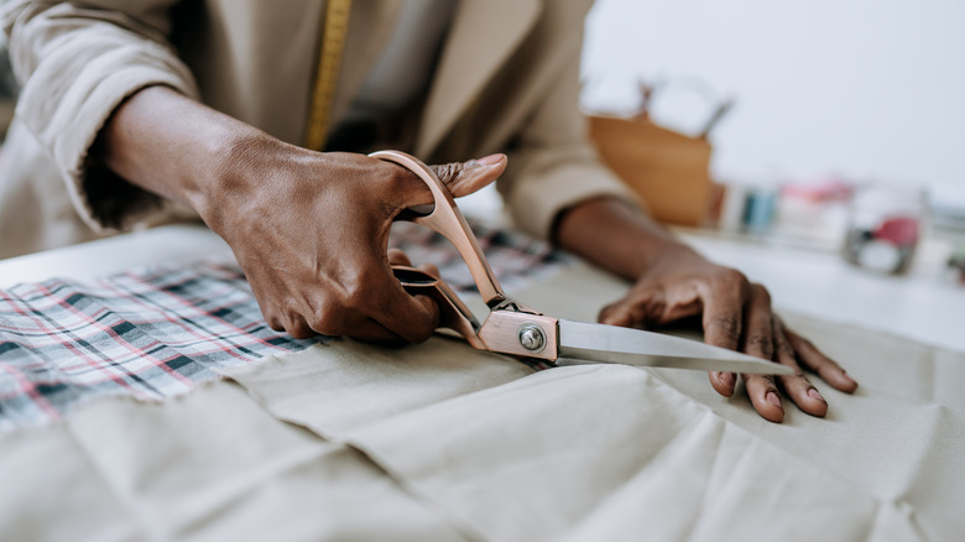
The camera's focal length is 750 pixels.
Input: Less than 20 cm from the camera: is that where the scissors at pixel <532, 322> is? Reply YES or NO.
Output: NO
